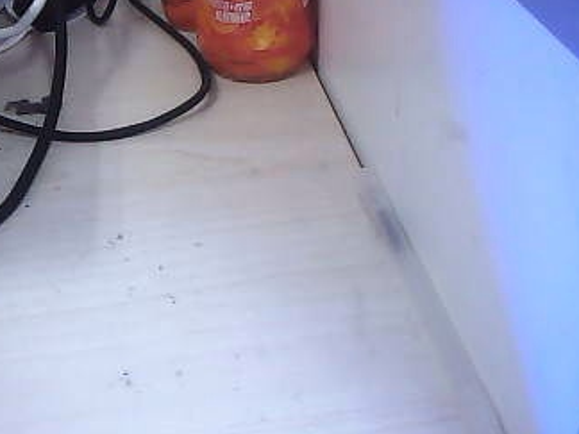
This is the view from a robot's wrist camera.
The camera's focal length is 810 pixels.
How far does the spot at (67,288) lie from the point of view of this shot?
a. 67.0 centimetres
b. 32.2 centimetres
b
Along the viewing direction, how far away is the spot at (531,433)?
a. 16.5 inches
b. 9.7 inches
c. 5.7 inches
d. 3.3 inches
b
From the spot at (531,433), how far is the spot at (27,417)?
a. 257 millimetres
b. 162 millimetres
b
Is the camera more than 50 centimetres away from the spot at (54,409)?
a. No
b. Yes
a
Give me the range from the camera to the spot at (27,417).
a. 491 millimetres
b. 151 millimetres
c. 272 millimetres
c
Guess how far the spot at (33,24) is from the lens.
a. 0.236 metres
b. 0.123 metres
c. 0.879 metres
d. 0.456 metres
d
